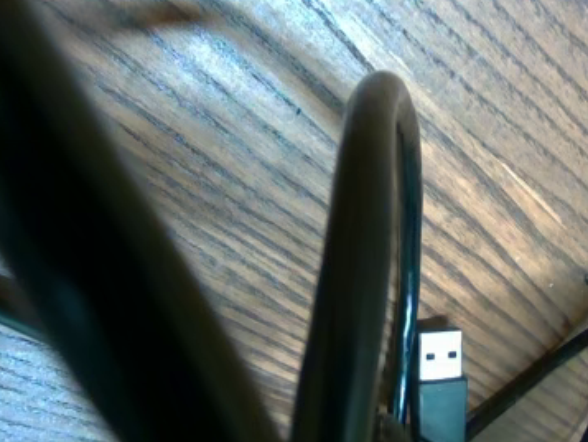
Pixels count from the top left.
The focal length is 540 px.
the point at (x=391, y=117) camera depth (metres) = 0.106
Distance (the point at (x=578, y=436), the point at (x=391, y=117)) (metres) = 0.157
depth at the point at (x=578, y=436) (metres) = 0.187
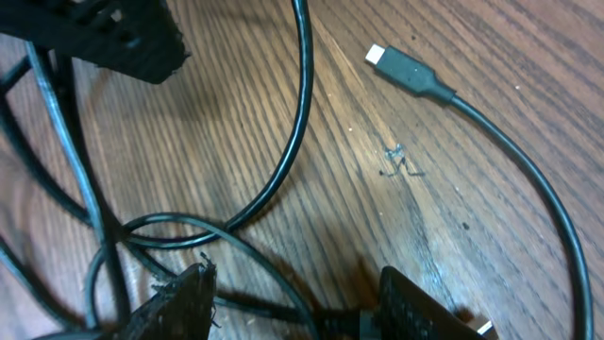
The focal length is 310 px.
the point at (x=110, y=197) camera depth (metres) = 0.142
Distance (the point at (x=342, y=245), the point at (x=523, y=50)) (metres) = 0.112
depth at the point at (x=176, y=17) (metres) = 0.164
